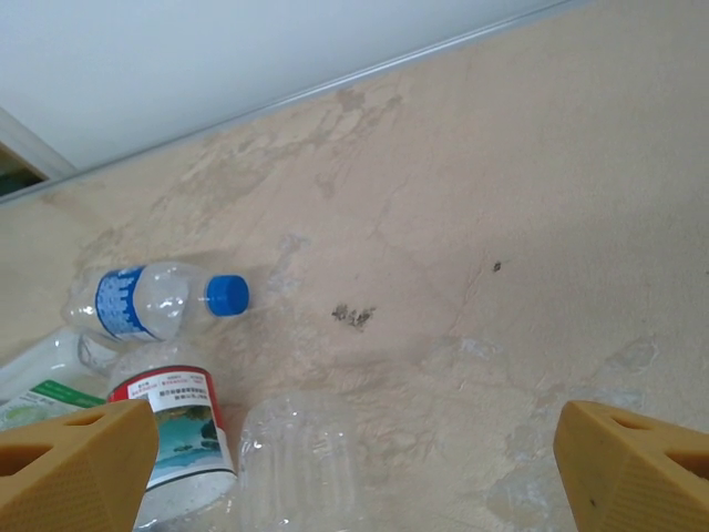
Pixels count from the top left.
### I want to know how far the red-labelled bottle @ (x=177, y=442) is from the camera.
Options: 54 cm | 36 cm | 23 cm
23 cm

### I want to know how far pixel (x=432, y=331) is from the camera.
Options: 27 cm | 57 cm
27 cm

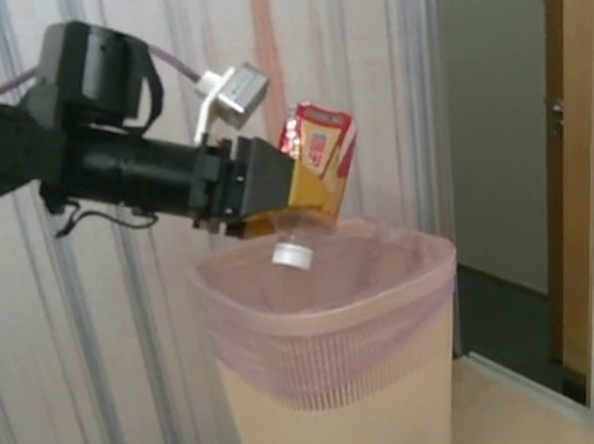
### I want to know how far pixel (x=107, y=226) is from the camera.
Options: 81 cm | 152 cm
81 cm

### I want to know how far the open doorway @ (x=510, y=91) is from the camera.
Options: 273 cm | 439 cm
273 cm

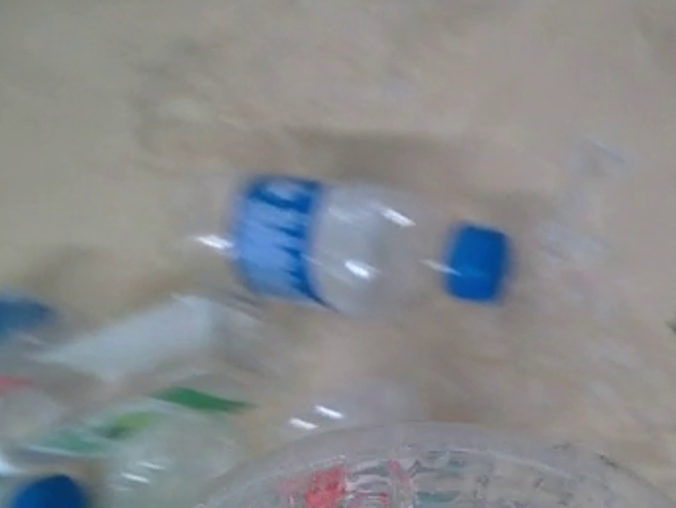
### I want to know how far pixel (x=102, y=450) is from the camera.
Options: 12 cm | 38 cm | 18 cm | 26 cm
38 cm

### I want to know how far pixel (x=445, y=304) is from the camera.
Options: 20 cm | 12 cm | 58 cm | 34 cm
34 cm

